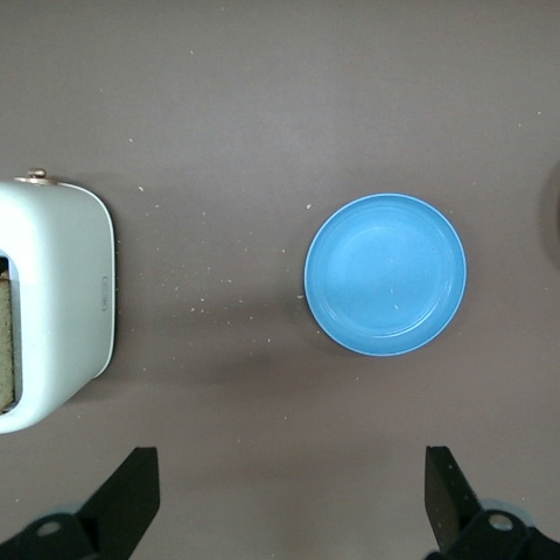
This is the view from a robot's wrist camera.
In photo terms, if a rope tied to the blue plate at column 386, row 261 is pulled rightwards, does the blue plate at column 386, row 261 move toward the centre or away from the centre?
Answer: away from the centre
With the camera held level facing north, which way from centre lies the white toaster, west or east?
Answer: west
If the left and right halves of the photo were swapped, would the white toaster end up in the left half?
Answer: no
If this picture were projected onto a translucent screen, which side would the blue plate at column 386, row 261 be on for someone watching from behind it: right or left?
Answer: left
